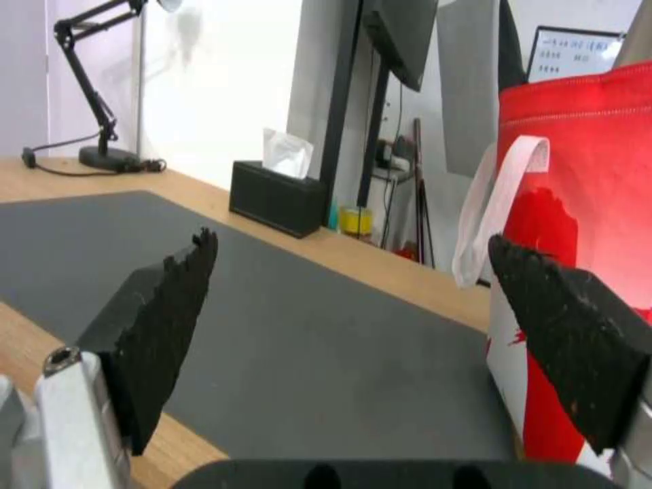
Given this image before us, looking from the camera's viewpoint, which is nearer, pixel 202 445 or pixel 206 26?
pixel 202 445

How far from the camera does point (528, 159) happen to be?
284 mm

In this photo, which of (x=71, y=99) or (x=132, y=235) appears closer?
(x=132, y=235)

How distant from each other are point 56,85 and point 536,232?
61.70 inches

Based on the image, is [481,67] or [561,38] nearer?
[481,67]

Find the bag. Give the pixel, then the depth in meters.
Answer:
(577,169), 0.265 meters

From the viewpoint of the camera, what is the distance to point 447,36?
5.751 ft

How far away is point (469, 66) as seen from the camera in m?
1.616

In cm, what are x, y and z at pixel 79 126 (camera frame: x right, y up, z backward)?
(-88.4, 32.7, -121.8)

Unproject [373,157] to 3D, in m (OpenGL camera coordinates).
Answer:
(0.223, 0.304, -1.526)

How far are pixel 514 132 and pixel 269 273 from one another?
0.395m

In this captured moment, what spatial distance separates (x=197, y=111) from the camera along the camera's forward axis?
40.92 inches

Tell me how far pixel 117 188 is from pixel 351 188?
93.3 centimetres

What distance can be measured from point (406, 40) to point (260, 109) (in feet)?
1.636

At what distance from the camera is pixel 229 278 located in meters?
0.526

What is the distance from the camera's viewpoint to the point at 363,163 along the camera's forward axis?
1.559m

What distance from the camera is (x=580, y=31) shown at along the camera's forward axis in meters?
2.136

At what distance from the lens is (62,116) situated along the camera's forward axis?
124.6 centimetres
